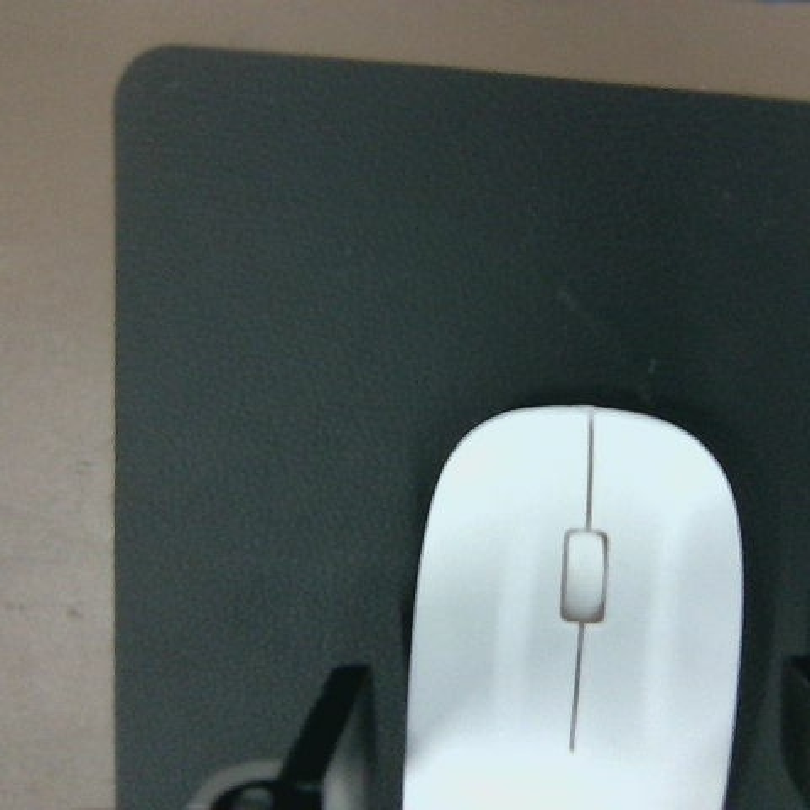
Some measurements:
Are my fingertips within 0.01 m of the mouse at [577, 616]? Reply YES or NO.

NO

